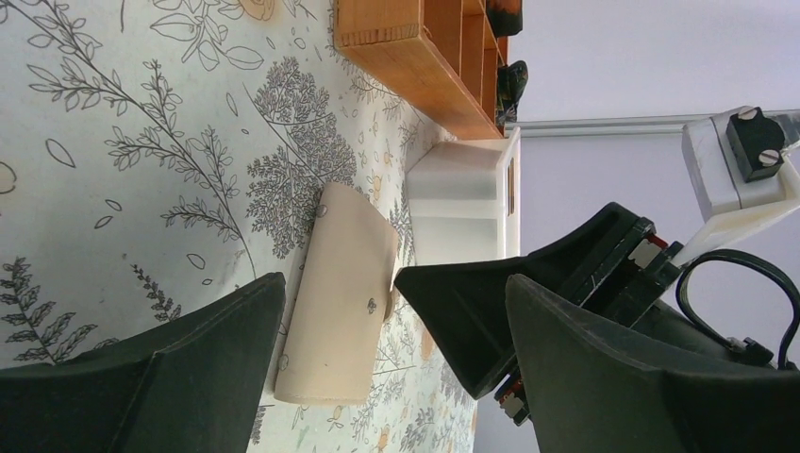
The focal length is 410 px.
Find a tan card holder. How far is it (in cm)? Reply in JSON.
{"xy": [342, 307], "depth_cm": 20.5}
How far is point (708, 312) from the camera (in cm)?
68.8
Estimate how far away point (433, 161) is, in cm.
34.2
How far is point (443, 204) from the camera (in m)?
0.315
